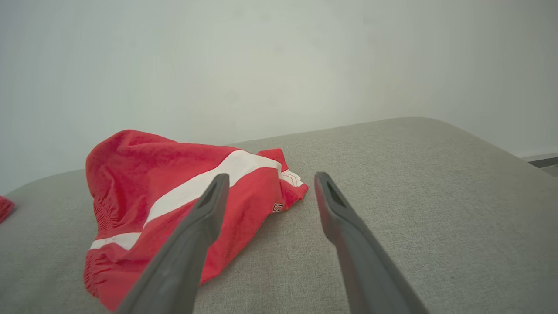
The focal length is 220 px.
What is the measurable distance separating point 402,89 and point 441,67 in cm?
10.7

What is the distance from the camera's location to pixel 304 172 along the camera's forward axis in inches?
12.20

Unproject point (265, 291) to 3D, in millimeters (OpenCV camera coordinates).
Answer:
(-12, 102, 183)

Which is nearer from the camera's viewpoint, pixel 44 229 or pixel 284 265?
pixel 284 265

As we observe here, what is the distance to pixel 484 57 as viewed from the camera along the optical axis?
0.521 meters

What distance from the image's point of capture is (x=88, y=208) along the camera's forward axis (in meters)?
0.318

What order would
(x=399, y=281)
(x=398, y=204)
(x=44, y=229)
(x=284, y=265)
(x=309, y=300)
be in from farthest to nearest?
(x=44, y=229) > (x=398, y=204) > (x=284, y=265) > (x=309, y=300) > (x=399, y=281)

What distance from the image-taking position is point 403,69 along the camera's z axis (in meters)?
0.543

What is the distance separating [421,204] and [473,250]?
0.063 metres

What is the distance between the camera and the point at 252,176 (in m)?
0.214

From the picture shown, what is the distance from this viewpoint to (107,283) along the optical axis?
0.581ft

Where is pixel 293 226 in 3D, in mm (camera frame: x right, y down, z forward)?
(16, 58, 232)

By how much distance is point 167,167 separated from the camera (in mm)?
262

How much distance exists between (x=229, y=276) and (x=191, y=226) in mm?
144

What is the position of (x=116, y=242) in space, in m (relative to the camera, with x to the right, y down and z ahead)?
(-0.159, 0.068, 0.204)

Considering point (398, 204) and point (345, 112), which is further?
point (345, 112)

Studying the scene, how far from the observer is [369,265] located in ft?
0.209

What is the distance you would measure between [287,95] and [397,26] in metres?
0.308

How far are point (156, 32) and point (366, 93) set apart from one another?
55.1 centimetres

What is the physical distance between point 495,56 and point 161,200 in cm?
81.7

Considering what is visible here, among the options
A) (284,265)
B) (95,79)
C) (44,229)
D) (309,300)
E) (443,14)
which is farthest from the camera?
(95,79)

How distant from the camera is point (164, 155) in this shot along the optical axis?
262 millimetres
